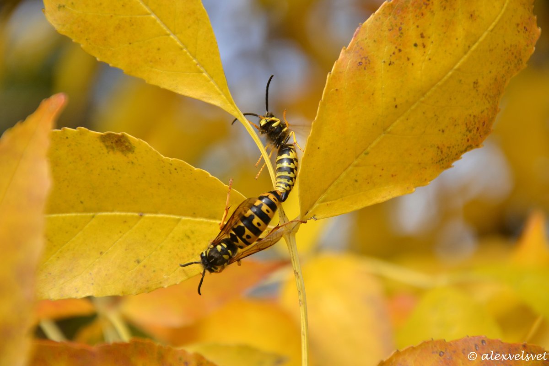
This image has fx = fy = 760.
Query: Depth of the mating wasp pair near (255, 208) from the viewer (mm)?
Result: 113 millimetres
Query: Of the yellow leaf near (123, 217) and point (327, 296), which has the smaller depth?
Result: the yellow leaf near (123, 217)
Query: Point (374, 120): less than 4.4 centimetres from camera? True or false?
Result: false
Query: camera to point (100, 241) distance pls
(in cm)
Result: 11.0 centimetres
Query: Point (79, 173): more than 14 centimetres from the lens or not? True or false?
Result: false
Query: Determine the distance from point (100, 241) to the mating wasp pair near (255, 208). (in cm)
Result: 2.3 centimetres
